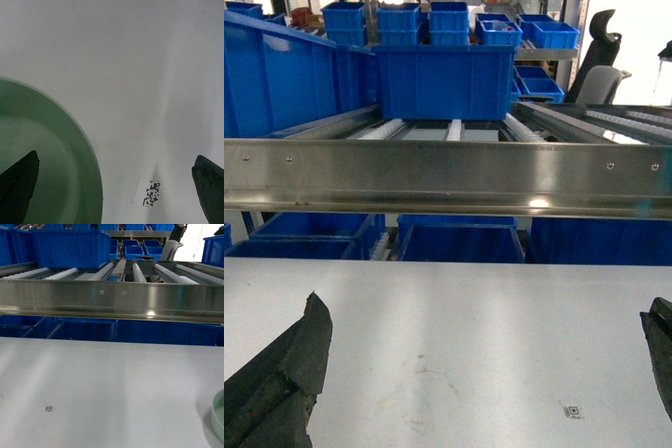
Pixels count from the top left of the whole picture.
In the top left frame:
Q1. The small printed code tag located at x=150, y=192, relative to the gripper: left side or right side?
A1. Right.

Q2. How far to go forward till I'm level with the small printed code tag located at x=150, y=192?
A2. About 12 mm.

